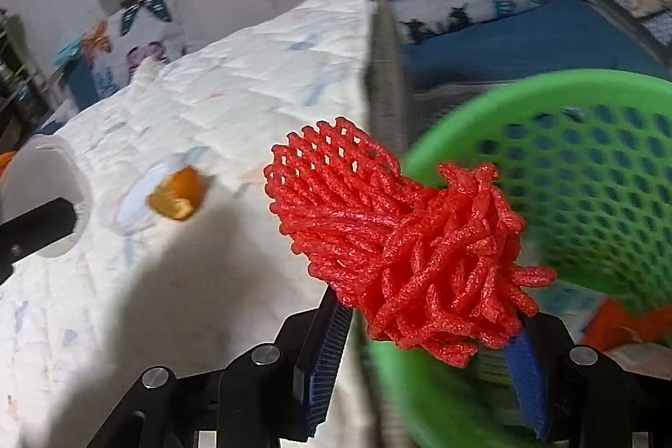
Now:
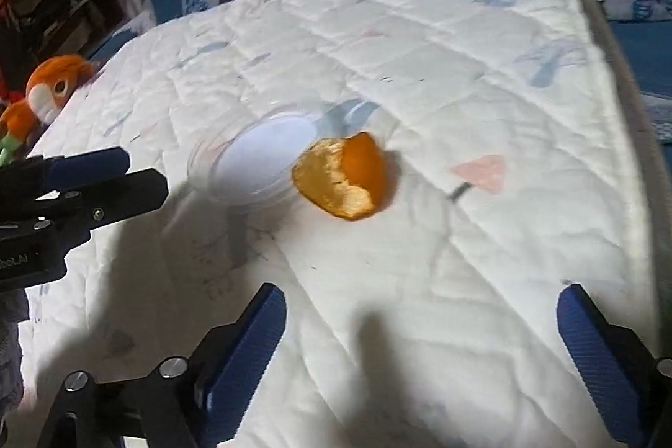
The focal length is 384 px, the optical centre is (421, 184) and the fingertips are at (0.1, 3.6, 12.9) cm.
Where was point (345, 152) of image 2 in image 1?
[175, 180]
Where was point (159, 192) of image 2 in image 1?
[69, 222]
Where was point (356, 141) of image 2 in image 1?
[182, 172]
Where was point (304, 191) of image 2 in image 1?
[157, 210]
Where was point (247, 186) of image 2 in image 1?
[134, 218]
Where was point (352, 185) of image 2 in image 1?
[181, 199]
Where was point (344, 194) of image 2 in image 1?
[176, 205]
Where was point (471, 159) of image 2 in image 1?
[253, 168]
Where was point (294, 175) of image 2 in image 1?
[150, 201]
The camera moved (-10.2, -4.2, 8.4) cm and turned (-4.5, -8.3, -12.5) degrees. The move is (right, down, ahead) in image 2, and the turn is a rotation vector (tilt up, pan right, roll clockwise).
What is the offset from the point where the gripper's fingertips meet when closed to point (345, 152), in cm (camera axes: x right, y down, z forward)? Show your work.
Same point in image 1: (175, 180)
Lens distortion: too large to triangulate
Depth ~ 17.5 cm
Right of the camera = (x - centre x) * depth / focal length = (345 - 421) * 17.5 / 384 = -3.5 cm
Down from the camera = (y - centre y) * depth / focal length = (152 - 184) * 17.5 / 384 = -1.5 cm
From the fingertips = (right, down, depth) - fingertips = (-3.5, -1.5, 17.5) - (0.1, 3.6, 12.9) = (-3.6, -5.1, 4.6) cm
Between the fingers? no
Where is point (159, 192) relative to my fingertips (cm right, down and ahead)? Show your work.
Same point in image 1: (69, 222)
Lens distortion: too large to triangulate
Depth ~ 14.2 cm
Right of the camera ~ -11.7 cm
Down from the camera ~ 0.4 cm
From the fingertips = (right, down, depth) - fingertips = (-11.7, 0.4, 14.2) - (0.1, 3.6, 12.9) = (-11.8, -3.2, 1.3) cm
Between the fingers? no
